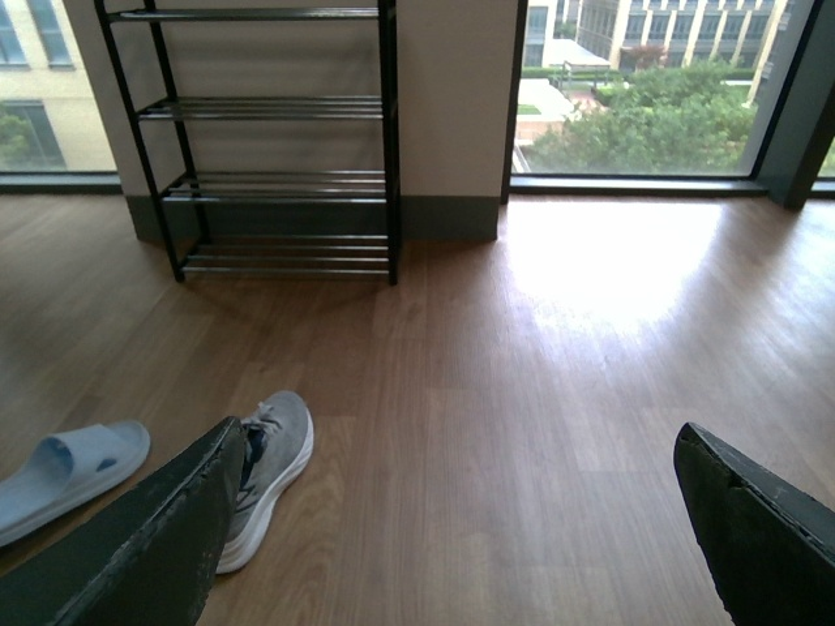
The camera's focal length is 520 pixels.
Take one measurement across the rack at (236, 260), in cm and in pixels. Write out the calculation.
Actual size ≈ 52.9 cm
Edges: (135, 142), (398, 142)
Apparent size = 398 - 135 = 263 px
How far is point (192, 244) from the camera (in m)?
1.307
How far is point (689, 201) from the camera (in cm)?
154.2
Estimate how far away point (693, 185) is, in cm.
162.5
